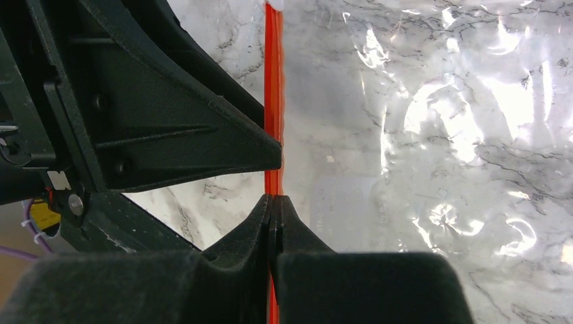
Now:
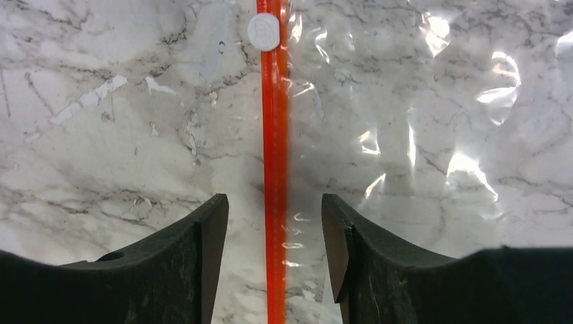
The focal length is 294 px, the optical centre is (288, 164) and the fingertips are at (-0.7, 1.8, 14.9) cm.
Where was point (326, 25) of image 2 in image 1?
[307, 33]
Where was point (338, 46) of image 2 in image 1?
[314, 45]
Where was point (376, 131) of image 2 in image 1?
[338, 100]
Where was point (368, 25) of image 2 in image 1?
[331, 31]
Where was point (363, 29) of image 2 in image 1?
[328, 34]
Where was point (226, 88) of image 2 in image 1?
[249, 74]
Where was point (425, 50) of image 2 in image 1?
[366, 45]
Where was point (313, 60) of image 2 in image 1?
[299, 54]
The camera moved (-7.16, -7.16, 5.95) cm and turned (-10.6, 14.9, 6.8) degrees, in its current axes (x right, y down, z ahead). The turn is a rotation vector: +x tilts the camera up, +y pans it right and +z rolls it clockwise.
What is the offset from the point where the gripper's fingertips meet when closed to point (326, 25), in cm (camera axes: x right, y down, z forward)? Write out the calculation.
Same point in image 1: (307, 33)
Lens distortion: small
Corrected for the turn = (307, 33) rotated by (10.6, -14.9, -6.8) degrees = (206, -40)
Shift in x = 206 − 326 = -120 px
Pixels from centre = 206 − 288 = -82 px
Depth = (focal length × move right − pixels from centre × move ahead) ÷ shift = (294 × (-7.16) − (-82) × 5.95) ÷ (-120) = (-2105.04 − (-487.9)) ÷ (-120) = -1617.14 ÷ (-120) = 13.5 cm
Right of the camera = (x − centre x) × depth ÷ focal length = (326 − 288) × 13.5 ÷ 294 = 1.7 cm
Down from the camera = (y − centre y) × depth ÷ focal length = (25 − 164) × 13.5 ÷ 294 = -6.4 cm
From the fingertips = (right, down, depth) − fingertips = (1.7, -6.4, 13.5) − (-0.7, 1.8, 14.9) = (2.4, -8.2, -1.4) cm
Between the fingers? no
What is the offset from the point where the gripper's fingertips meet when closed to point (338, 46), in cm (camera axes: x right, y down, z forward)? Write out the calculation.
Same point in image 1: (314, 45)
Lens distortion: small
Corrected for the turn = (314, 45) rotated by (10.6, -14.9, -6.8) degrees = (216, -25)
Shift in x = 216 − 338 = -122 px
Pixels from centre = 216 − 288 = -72 px
Depth = (focal length × move right − pixels from centre × move ahead) ÷ shift = (294 × (-7.16) − (-72) × 5.95) ÷ (-122) = (-2105.04 − (-428.4)) ÷ (-122) = -1676.64 ÷ (-122) = 13.7 cm
Right of the camera = (x − centre x) × depth ÷ focal length = (338 − 288) × 13.7 ÷ 294 = 2.3 cm
Down from the camera = (y − centre y) × depth ÷ focal length = (46 − 164) × 13.7 ÷ 294 = -5.5 cm
From the fingertips = (right, down, depth) − fingertips = (2.3, -5.5, 13.7) − (-0.7, 1.8, 14.9) = (3.0, -7.3, -1.2) cm
Between the fingers? no
